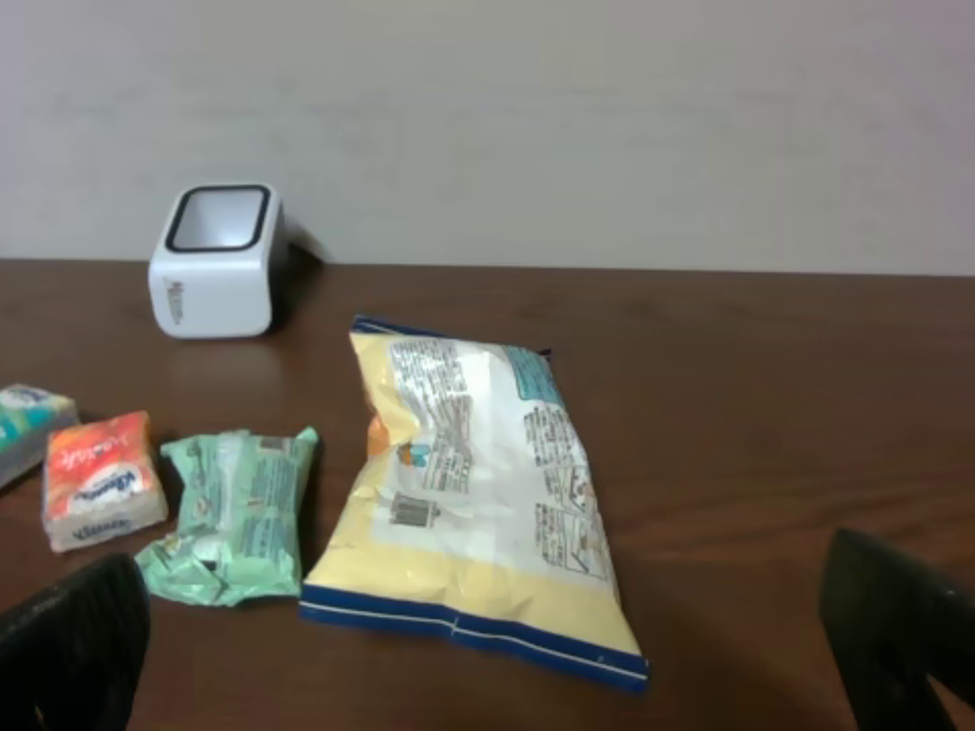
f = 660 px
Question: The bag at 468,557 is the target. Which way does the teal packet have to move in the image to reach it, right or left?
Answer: Right

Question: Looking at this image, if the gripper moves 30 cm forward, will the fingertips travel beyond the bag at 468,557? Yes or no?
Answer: Yes

